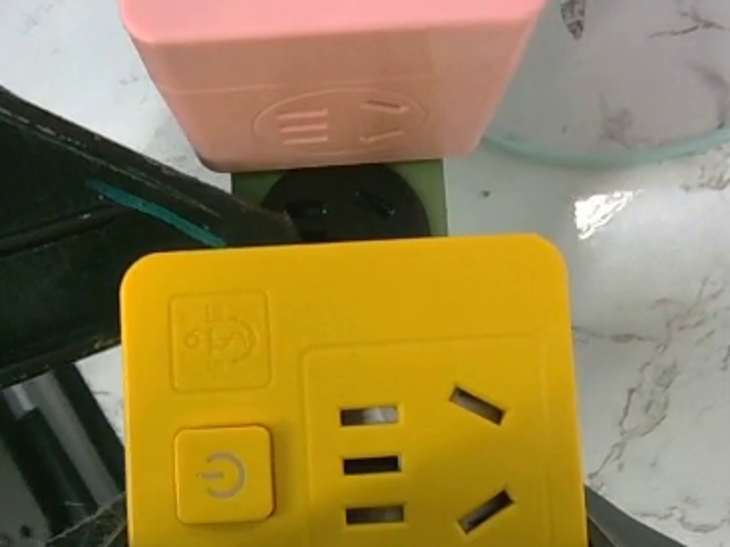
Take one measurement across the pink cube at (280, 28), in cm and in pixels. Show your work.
True size ~ 5.7 cm
Opposite edges: (128, 28), (530, 28)
Apparent size = 530 - 128 = 402 px
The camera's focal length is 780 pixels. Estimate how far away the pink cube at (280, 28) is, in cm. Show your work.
Distance = focal length * true size / apparent size = 780 * 5.7 / 402 = 11.1 cm
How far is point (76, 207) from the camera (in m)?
0.146
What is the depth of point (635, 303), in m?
0.204
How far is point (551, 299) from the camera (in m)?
0.103
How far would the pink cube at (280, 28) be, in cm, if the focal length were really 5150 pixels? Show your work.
Distance = focal length * true size / apparent size = 5150 * 5.7 / 402 = 73.0 cm
